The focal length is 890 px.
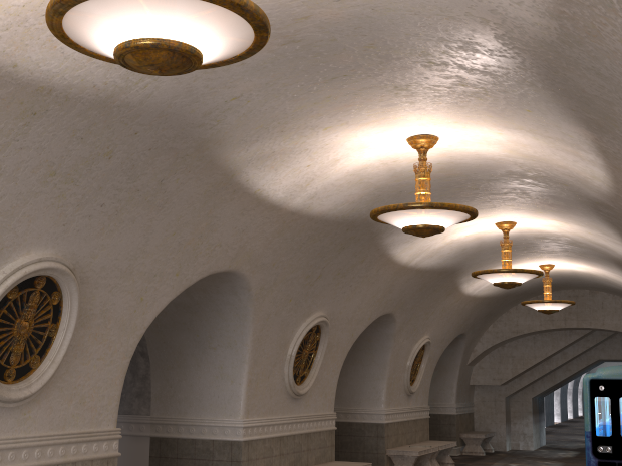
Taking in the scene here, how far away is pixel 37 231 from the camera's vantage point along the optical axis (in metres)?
6.60

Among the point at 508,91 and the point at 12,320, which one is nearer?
the point at 508,91

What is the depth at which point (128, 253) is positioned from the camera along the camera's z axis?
25.4ft

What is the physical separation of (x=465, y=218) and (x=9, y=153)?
4.31m

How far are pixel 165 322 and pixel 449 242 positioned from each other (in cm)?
486

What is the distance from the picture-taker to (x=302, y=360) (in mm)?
12343

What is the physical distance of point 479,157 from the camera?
9.22 m

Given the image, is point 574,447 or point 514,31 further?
point 574,447

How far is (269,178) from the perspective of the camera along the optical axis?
8530mm

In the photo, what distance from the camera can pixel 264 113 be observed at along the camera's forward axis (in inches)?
286

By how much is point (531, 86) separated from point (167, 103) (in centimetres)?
260

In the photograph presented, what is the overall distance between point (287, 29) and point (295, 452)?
25.3 ft

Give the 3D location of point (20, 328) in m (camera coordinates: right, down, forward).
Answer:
(-2.25, 0.74, 6.81)

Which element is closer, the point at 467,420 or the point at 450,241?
the point at 450,241

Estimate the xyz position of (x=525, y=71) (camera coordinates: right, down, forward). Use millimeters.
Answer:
(1414, -1069, 5940)

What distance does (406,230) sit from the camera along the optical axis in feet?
27.5

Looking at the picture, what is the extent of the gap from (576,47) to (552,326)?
17.8m

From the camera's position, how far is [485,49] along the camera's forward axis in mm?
5794

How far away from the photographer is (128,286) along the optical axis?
7.99m

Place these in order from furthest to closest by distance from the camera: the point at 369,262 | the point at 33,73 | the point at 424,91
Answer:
the point at 369,262 → the point at 424,91 → the point at 33,73

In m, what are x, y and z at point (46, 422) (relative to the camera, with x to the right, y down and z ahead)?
(-2.19, 1.57, 7.31)

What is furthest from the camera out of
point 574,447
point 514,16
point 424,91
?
point 574,447

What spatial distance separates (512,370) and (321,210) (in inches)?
564
